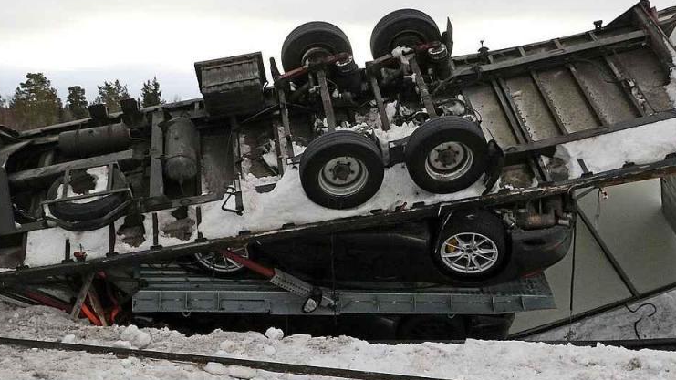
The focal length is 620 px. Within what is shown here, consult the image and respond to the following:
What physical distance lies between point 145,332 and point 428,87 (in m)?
3.58

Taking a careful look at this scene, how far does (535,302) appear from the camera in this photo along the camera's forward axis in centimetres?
589

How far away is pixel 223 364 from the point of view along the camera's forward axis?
423 centimetres

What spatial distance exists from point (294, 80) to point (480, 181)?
7.40 feet

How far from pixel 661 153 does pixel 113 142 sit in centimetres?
525

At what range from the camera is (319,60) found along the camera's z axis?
248 inches

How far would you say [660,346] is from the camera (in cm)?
539

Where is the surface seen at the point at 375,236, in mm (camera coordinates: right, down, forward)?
(341, 419, 5648)

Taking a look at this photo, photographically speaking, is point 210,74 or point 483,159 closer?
point 483,159

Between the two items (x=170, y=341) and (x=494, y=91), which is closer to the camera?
(x=170, y=341)

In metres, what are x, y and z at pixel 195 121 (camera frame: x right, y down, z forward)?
(-1.48, -0.72, 6.56)

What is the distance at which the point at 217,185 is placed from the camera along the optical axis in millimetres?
6313

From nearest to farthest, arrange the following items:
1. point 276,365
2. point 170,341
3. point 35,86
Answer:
point 276,365
point 170,341
point 35,86

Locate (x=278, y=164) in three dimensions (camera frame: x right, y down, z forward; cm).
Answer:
(-55, -24, 587)

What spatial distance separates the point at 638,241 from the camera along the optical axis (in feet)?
25.1

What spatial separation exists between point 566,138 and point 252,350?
328 cm

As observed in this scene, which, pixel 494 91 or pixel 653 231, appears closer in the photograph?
pixel 494 91

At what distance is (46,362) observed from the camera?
443cm

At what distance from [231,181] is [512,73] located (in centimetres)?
314

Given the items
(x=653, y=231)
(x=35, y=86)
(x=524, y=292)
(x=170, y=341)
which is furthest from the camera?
(x=35, y=86)

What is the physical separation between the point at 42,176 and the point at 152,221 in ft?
4.32

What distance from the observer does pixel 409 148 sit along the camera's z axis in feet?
16.9

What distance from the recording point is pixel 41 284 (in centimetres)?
602
